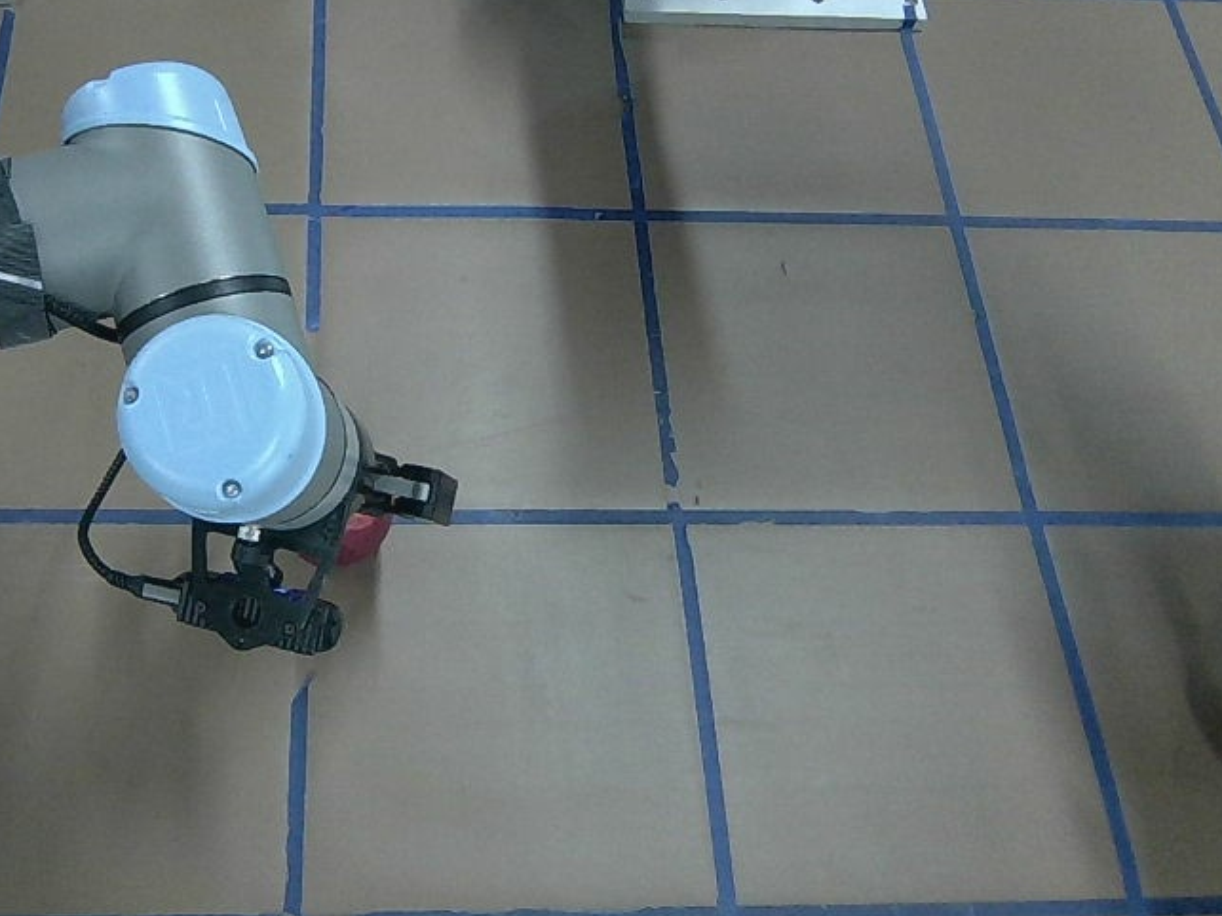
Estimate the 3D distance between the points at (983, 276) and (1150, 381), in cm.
13.3
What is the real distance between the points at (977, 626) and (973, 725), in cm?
6.3
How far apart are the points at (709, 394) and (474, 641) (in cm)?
24.0
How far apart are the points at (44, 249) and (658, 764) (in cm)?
48.9
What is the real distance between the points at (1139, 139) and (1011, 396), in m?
0.276
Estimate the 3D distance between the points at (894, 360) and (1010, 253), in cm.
13.6
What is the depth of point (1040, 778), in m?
0.794
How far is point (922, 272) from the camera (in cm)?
97.0
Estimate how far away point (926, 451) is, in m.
0.901
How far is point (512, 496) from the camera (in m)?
0.864
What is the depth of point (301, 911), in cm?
73.8
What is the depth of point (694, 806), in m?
0.774
